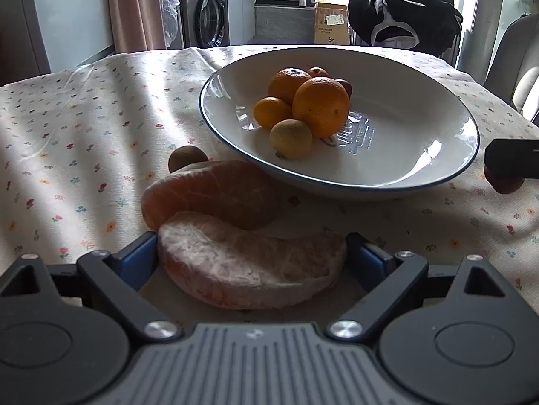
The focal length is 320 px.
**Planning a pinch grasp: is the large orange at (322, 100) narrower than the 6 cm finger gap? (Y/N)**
Y

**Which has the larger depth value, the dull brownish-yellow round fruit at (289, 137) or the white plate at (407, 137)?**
The white plate

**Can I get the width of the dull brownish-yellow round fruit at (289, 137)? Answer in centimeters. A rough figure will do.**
3 cm

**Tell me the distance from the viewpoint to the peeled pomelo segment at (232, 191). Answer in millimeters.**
164 mm

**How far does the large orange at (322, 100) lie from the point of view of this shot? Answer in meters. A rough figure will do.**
0.21 m

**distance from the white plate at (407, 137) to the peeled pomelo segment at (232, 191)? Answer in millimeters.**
156 mm

